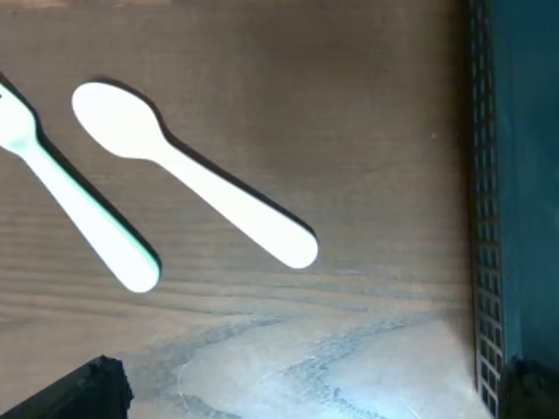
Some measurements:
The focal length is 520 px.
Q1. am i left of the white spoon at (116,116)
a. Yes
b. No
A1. b.

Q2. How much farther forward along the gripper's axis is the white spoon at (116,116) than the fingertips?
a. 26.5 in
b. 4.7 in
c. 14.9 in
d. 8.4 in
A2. d.

